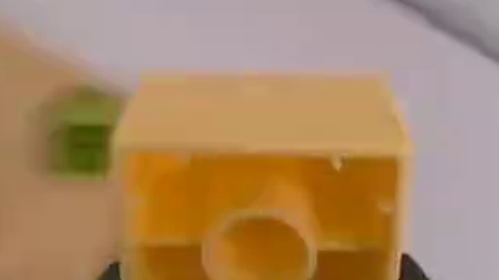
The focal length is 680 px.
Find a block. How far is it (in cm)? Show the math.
Location: (263, 181)
Opposite edges: (122, 266), (397, 266)
Span in the image = 397 - 122 = 275 px
Real span ≈ 3.0 cm
Depth = focal length · real span / span in the image = 680 · 3.0 / 275 = 7.4 cm
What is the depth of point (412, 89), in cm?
47.8
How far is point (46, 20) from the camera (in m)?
0.395
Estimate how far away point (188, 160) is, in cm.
7.0
